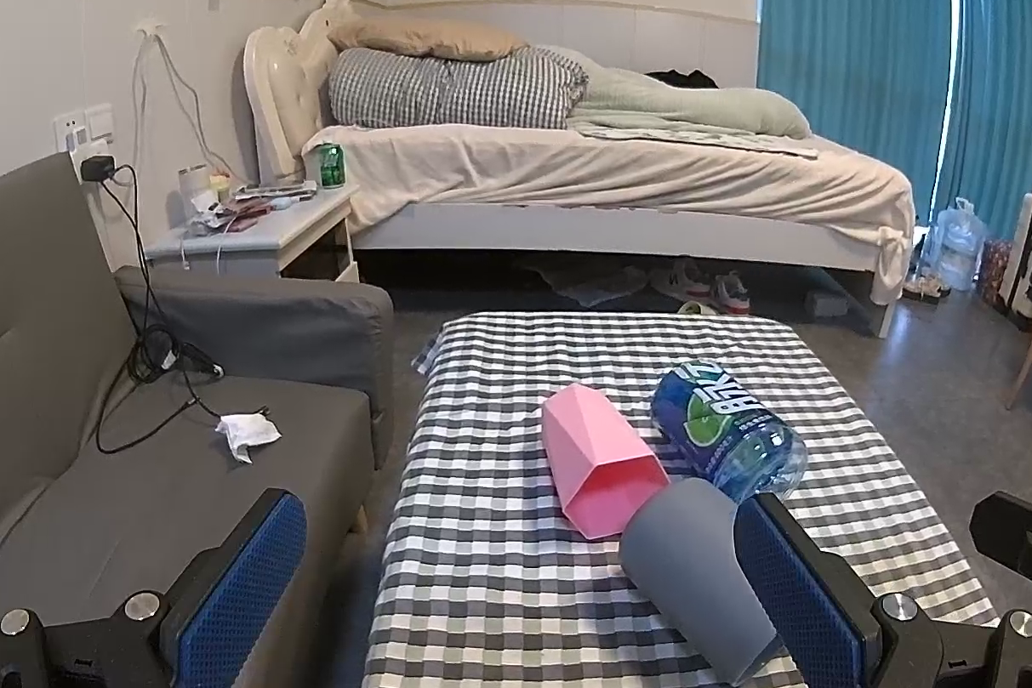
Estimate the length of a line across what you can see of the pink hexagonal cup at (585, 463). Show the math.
True size: about 6.0 cm
Endpoints: (555, 488), (631, 427)
Size in pixels = sqrt((631 - 555)^2 + (488 - 427)^2) = 97 px
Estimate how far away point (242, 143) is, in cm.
134.9
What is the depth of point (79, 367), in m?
0.641
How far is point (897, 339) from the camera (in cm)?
158.4
